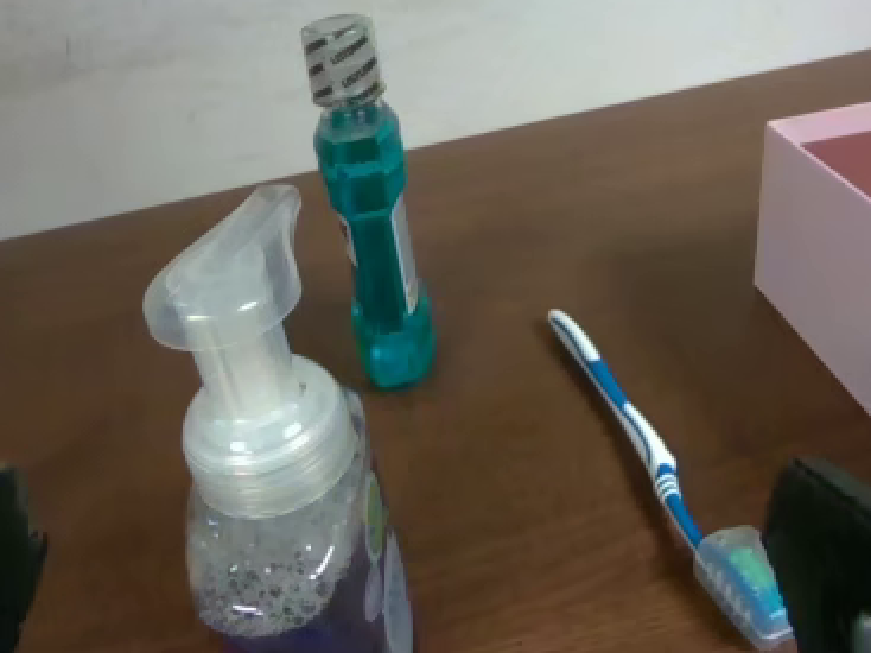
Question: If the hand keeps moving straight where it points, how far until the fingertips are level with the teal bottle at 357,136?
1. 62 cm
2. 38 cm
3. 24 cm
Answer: 3

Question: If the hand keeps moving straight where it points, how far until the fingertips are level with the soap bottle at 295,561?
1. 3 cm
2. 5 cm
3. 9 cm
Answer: 2

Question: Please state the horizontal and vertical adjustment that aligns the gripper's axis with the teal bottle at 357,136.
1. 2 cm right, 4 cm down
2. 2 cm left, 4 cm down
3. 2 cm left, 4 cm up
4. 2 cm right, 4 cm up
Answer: 2

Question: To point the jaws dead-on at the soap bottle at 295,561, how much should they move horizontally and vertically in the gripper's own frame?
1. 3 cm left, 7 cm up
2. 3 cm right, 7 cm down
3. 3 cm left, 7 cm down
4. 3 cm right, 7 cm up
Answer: 3

